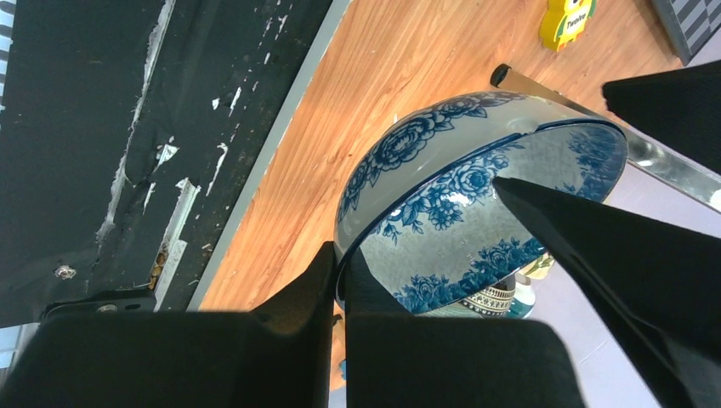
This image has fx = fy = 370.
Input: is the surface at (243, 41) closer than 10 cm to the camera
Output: no
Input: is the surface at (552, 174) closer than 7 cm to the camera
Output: no
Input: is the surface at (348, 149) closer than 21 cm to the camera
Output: no
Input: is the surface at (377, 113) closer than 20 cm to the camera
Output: no
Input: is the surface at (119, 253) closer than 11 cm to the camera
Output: no
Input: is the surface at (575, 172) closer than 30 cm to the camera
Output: yes
